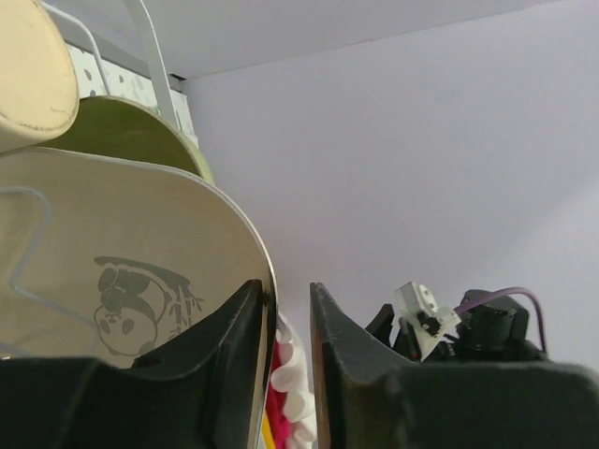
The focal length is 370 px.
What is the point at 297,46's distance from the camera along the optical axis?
0.606 m

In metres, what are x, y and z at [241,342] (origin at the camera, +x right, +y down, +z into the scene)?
(-0.018, 0.032, 0.100)

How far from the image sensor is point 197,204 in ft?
0.466

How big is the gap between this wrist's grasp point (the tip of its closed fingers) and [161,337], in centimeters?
5.7

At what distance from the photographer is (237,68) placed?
67.9 centimetres

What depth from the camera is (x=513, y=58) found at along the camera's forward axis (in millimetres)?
651

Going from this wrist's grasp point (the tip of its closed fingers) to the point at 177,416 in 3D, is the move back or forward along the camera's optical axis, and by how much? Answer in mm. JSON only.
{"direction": "back", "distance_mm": 96}

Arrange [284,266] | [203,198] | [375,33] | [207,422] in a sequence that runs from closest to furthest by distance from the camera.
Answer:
[207,422] → [203,198] → [375,33] → [284,266]

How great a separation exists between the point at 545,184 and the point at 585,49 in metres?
0.243

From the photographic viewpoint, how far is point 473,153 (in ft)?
2.268

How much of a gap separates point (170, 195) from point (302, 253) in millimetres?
607

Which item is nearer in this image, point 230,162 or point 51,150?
point 51,150

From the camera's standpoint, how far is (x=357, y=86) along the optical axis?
2.229 ft

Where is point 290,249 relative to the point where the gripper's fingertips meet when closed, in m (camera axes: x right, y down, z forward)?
(-0.022, 0.020, 0.596)

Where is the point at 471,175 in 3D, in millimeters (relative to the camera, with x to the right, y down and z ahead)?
(319, -100, 699)

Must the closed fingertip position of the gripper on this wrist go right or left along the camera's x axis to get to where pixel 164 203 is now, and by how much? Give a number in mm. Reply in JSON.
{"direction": "left", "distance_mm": 48}

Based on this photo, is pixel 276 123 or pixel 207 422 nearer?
pixel 207 422

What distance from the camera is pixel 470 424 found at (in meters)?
0.030

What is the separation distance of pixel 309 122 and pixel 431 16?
0.875 ft

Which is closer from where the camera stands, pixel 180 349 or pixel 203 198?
pixel 180 349

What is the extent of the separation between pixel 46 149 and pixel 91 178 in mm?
19

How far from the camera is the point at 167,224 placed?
14.6 centimetres

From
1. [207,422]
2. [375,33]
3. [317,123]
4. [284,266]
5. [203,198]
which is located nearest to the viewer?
[207,422]

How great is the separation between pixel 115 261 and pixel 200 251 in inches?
1.51

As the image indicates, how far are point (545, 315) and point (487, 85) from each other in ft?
1.575

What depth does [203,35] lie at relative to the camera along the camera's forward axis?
1.573ft

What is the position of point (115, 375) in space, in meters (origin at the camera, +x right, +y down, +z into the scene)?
(-0.021, 0.016, 0.039)
